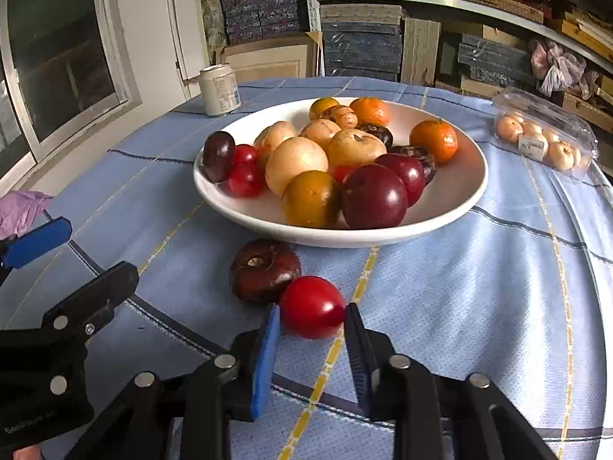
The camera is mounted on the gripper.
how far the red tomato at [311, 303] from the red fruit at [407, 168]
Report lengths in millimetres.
approximately 104 mm
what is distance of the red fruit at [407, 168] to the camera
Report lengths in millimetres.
approximately 158 mm
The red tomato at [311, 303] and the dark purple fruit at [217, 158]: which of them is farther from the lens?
the dark purple fruit
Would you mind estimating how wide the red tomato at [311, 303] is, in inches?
approximately 1.2 in
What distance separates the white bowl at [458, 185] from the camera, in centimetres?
approximately 18.2 cm
